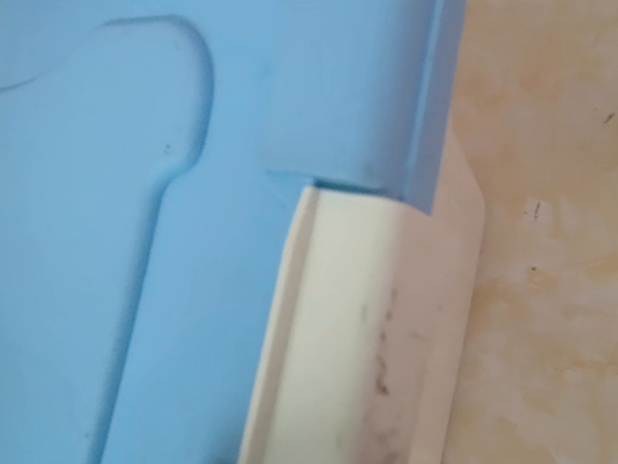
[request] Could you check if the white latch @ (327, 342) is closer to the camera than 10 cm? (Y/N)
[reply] Y
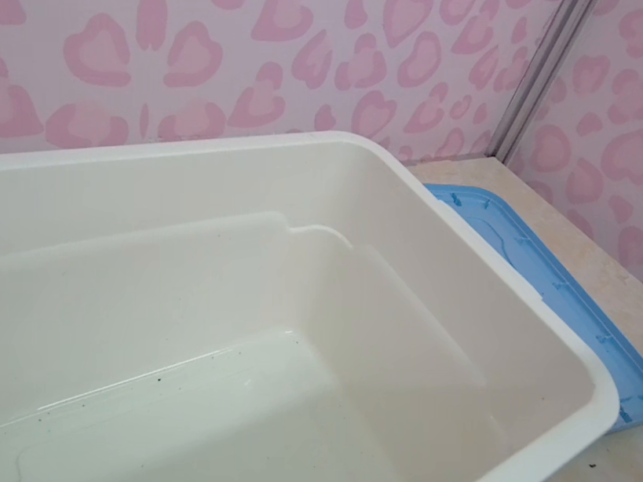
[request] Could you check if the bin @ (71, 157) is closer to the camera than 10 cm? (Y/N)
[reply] N
